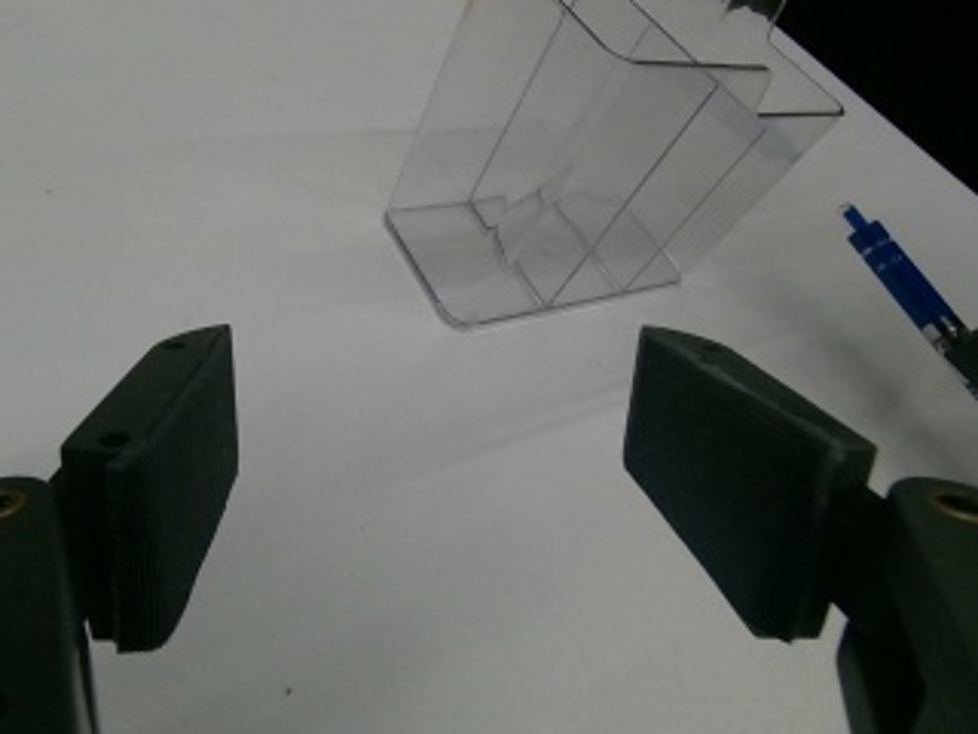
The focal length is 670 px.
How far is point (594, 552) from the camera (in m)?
0.194
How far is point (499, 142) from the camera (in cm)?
19.0
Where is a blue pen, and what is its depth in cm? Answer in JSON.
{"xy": [912, 289], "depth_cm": 24.7}
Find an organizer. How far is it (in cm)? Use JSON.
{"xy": [621, 114], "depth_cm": 16.4}
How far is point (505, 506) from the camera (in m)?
0.194
